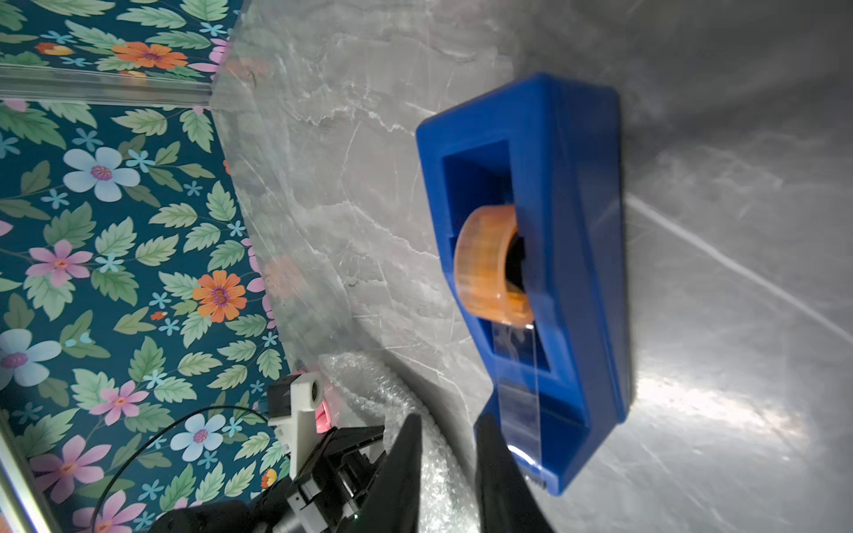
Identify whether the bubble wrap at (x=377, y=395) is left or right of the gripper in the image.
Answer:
left
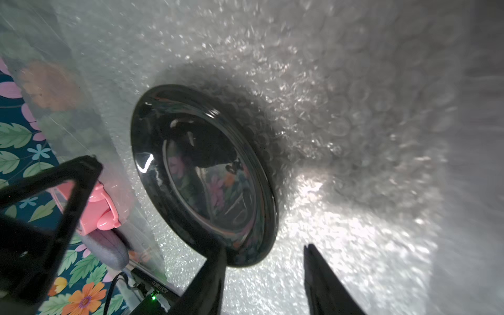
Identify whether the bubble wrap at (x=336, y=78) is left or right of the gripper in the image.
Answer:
right
